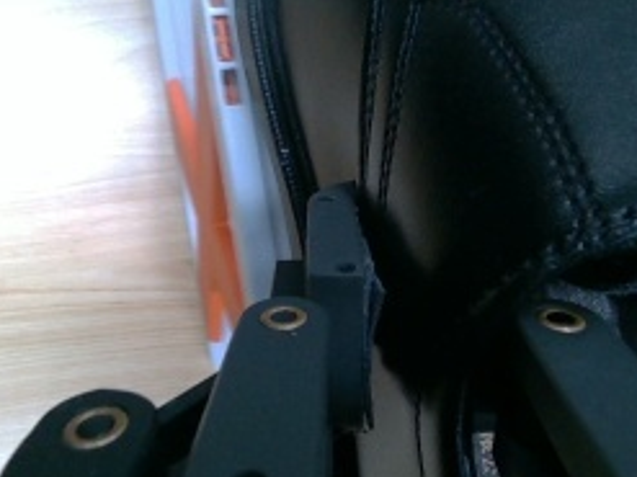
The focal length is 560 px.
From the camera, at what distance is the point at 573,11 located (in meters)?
0.07

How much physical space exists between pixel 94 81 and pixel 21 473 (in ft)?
0.92

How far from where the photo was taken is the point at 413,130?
89 mm

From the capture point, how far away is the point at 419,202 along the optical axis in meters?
0.09

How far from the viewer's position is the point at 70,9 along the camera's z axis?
292 millimetres

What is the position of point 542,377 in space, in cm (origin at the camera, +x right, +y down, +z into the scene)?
(2.7, 1.7, 6.6)

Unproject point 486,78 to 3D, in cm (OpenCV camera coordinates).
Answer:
(2.4, -2.3, 7.8)

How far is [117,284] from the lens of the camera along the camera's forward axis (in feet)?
1.02

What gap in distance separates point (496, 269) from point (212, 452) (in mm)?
44

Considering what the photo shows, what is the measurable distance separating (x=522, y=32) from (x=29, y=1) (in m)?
0.29

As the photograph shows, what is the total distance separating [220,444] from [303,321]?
0.02 meters

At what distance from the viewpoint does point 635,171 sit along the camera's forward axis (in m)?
0.07

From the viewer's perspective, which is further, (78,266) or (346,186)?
(78,266)

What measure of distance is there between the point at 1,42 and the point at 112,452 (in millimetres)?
294

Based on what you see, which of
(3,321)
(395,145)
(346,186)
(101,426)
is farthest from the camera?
(3,321)

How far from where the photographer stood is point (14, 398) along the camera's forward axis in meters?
0.30

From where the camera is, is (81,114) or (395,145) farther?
(81,114)

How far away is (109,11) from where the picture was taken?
0.975 ft

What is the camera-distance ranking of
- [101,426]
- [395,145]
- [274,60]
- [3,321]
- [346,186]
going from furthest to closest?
[3,321], [274,60], [346,186], [395,145], [101,426]

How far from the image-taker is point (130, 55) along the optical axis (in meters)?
0.30

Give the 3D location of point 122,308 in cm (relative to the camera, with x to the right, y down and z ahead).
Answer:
(-10.8, 3.8, 31.3)

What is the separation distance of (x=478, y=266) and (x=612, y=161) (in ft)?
0.07

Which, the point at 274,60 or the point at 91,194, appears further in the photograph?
the point at 91,194
